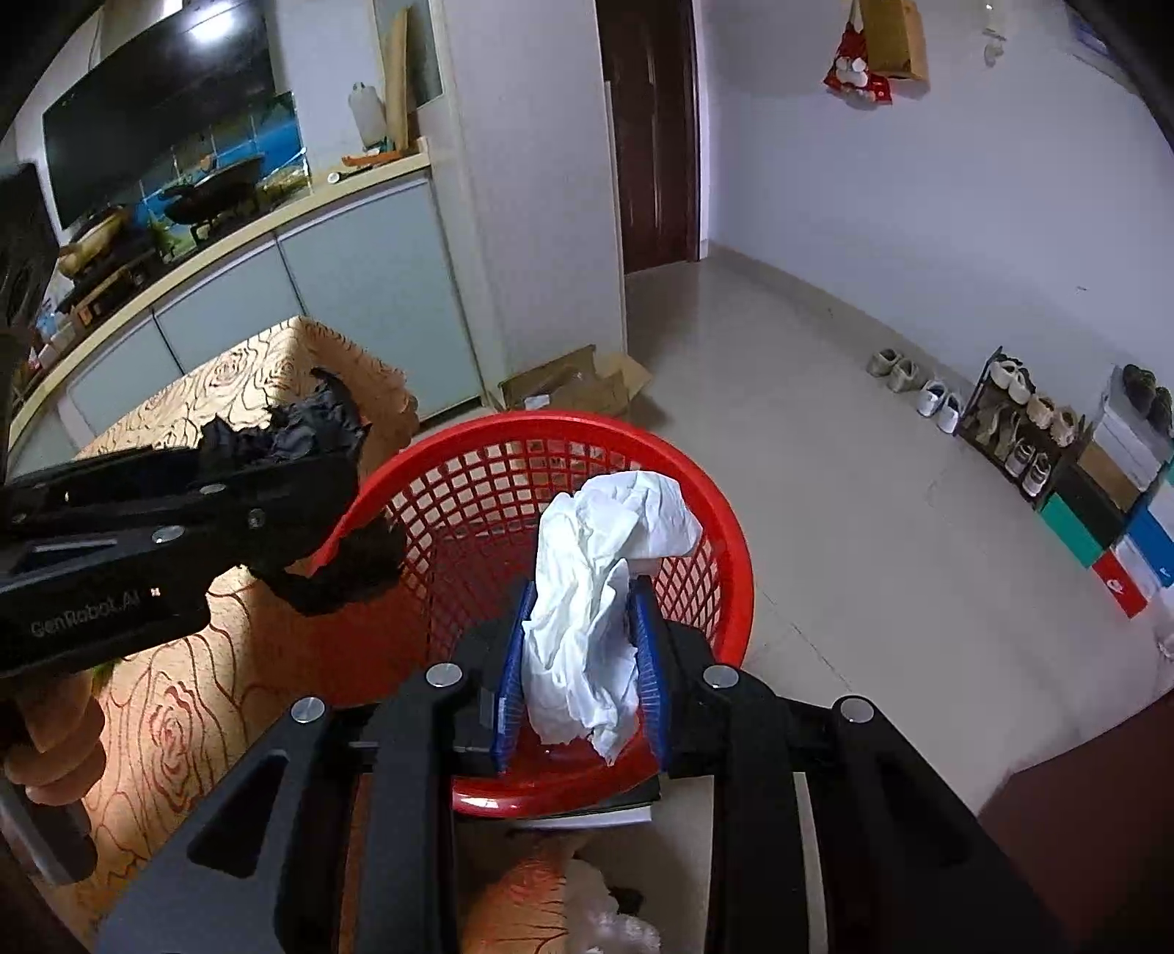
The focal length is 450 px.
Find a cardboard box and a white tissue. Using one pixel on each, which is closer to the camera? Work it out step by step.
Cardboard box: at (593, 382), depth ≈ 99.5 cm
White tissue: at (601, 534), depth ≈ 11.8 cm
Comparison: 11.8 < 99.5
Closer: white tissue
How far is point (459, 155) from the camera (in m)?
0.635
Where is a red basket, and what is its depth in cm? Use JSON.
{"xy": [470, 492], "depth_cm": 27.7}
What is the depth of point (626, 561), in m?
0.120
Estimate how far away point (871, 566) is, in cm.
86.5
